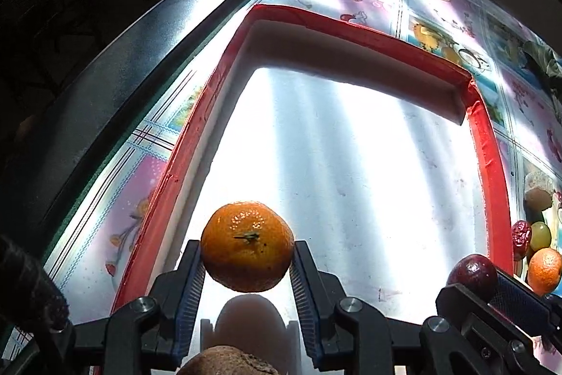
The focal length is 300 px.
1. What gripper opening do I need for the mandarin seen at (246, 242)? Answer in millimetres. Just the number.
34
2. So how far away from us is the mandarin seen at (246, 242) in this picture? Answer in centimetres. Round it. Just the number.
10
